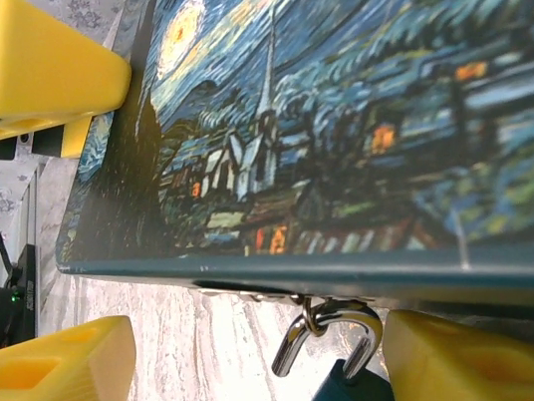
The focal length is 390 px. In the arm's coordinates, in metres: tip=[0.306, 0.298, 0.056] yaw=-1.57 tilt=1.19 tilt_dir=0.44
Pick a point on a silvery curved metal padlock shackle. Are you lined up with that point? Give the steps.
Silvery curved metal padlock shackle: at (314, 322)
Going straight down, the gripper lands at: (357, 348)
Error right in the image ≈ 0.021 m (as if seen from straight overhead; perspective puts the point's pixel left of the landing spot)
Error up in the image ≈ -0.003 m
Image right, in the arm's axes = (cos(yaw), sin(yaw)) = (cos(-1.57), sin(-1.57)) = (0.001, -1.000)
Image up, in the arm's axes = (-sin(yaw), cos(yaw)) = (1.000, 0.001)
Move = error right × image right + error up × image up = 0.021 × (0.001, -1.000) + (-0.003) × (1.000, 0.001) = (-0.003, -0.021) m
Target = tip + move = (0.306, 0.298) + (-0.003, -0.021) = (0.303, 0.277) m
Length of the move = √((-0.003)² + (-0.021)²) = 0.021 m
Lined up (within 0.02 m)? 0.021 ≥ 0.02, so no
